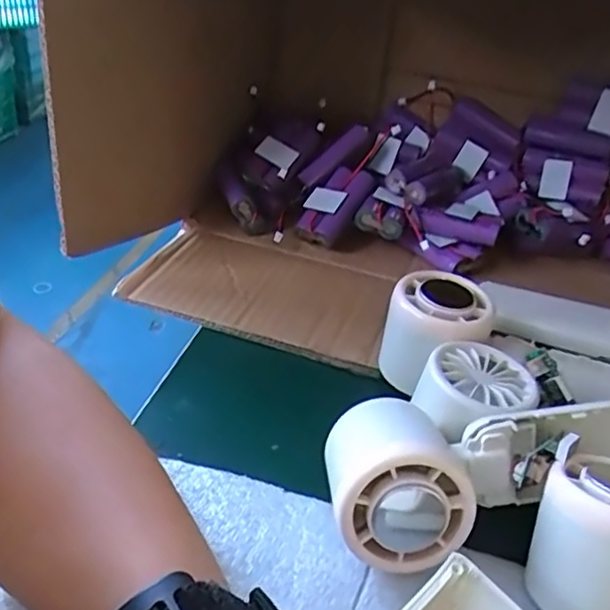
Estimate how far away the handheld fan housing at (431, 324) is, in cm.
35.8
